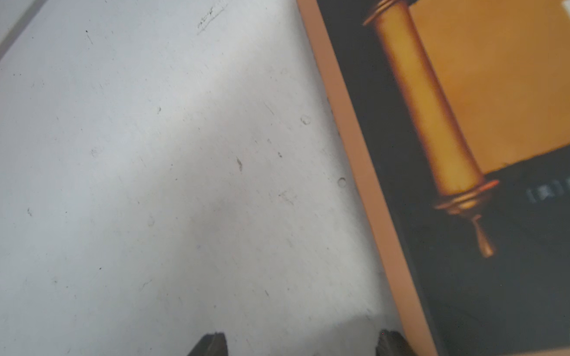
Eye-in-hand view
Please estimate how far pixel [9, 68] lies from pixel [170, 107]. Use inches. A rough figure will do. Spell it out.
Answer: Seven inches.
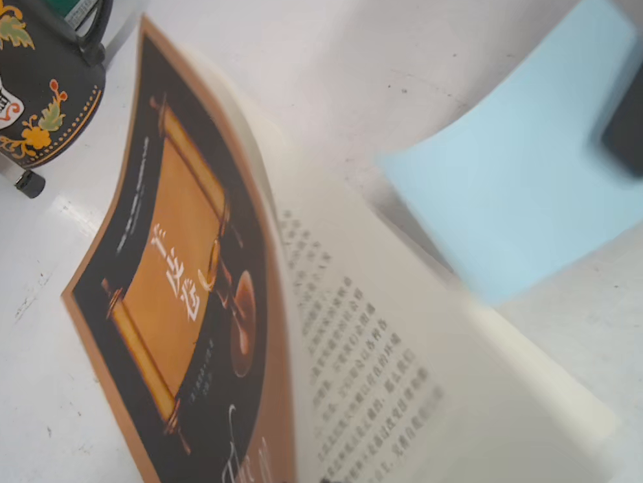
Please estimate how far pixel [487, 4] lies from pixel [606, 292]. Use inches. A rough figure will do. Spell it out.
Answer: Six inches.
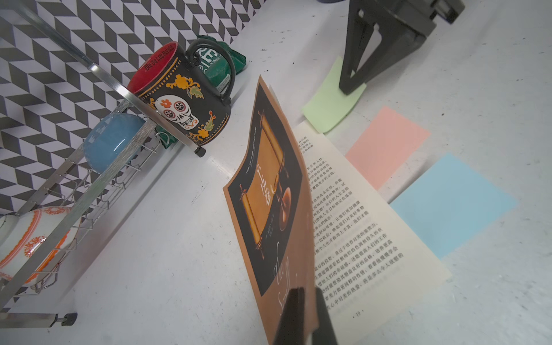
Please estimate how far pixel [187, 302] lies from pixel [210, 91]. Use inches. A rough figure will do. Spell it out.
Answer: Eleven inches.
